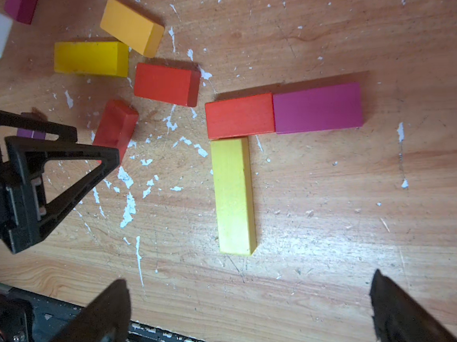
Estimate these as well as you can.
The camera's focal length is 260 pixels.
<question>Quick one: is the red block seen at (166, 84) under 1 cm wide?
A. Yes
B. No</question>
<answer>B</answer>
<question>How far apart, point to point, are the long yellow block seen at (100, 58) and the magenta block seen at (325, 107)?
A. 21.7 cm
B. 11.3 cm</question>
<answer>A</answer>
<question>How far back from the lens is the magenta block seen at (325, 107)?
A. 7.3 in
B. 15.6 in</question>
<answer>A</answer>
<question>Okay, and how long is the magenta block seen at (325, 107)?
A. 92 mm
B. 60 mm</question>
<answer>B</answer>
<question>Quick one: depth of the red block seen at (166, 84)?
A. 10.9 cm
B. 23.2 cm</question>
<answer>B</answer>
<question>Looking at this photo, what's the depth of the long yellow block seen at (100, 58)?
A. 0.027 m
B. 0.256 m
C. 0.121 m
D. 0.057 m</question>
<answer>B</answer>
